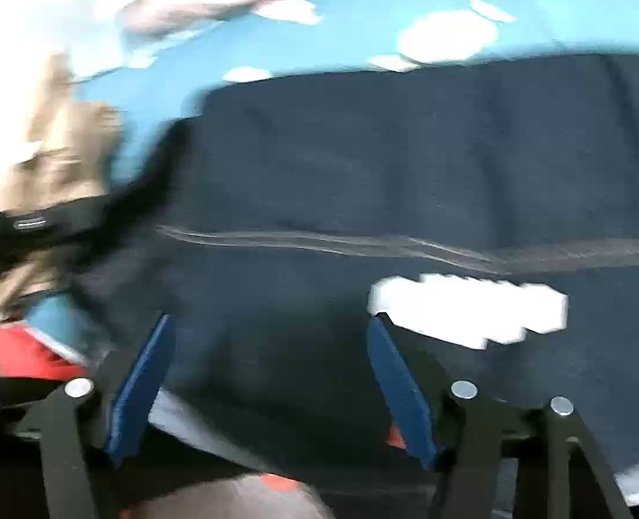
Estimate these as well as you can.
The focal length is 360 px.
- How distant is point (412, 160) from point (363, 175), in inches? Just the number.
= 1.6
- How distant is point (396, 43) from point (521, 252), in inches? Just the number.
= 11.2
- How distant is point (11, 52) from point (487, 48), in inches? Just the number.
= 37.2
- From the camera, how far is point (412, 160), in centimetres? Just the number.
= 26.6
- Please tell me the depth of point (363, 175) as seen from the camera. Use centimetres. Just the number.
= 27.1
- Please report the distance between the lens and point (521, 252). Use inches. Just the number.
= 8.1
